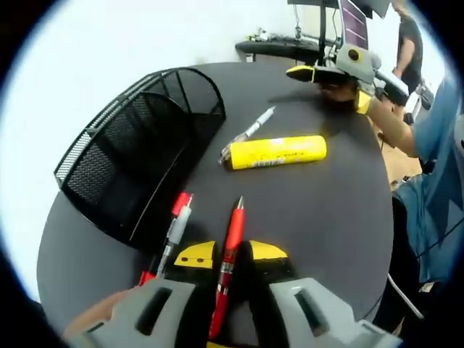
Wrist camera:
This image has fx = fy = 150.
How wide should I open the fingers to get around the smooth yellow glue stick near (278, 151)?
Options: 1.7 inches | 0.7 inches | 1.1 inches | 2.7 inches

1.1 inches

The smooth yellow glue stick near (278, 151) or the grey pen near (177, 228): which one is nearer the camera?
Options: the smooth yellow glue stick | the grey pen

the grey pen

